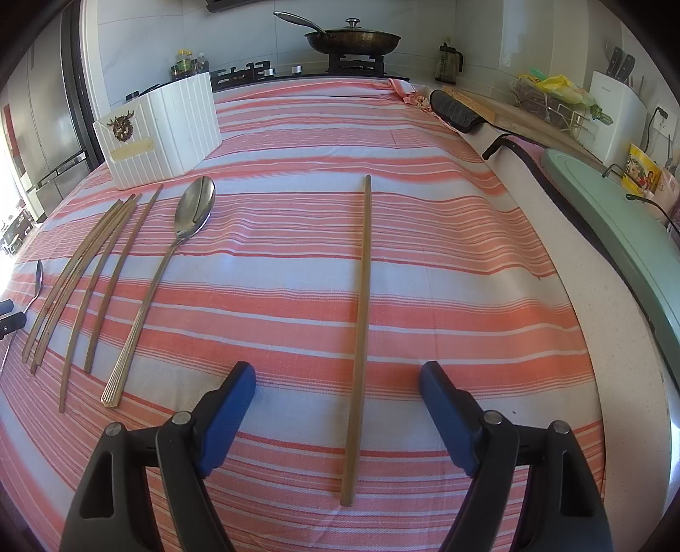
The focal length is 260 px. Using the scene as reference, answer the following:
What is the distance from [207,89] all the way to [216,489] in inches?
16.51

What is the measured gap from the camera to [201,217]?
0.613 feet

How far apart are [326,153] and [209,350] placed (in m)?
0.24

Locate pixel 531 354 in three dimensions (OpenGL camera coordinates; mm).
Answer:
(106, -33, -110)

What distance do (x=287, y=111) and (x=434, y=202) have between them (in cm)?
39.8

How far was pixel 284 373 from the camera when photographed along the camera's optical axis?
4.65 inches

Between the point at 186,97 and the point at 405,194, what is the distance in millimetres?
286

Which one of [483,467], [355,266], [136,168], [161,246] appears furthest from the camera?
[136,168]

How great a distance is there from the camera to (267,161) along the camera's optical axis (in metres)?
0.26

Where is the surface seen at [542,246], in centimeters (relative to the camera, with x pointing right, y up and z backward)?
(16.3, 3.7, -15.5)

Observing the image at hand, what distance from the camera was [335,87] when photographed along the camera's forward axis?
1.589ft

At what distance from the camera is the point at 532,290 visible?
0.13 metres

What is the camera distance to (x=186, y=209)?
0.19 m

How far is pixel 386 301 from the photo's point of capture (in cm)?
14.3

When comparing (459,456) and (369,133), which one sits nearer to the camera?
(459,456)

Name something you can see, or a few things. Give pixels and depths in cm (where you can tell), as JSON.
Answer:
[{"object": "single chopstick", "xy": [361, 331], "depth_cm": 13.1}, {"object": "lidded pan", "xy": [352, 41]}]

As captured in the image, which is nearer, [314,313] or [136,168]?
[314,313]

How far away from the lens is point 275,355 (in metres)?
0.12
